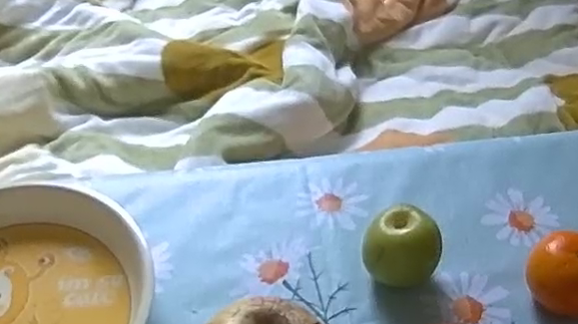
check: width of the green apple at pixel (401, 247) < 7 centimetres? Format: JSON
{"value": true}
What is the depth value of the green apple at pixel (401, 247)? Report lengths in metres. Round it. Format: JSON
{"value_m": 0.37}
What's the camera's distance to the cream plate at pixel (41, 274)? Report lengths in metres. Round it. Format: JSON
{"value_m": 0.41}
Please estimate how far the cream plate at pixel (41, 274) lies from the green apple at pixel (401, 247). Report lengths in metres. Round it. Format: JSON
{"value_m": 0.24}
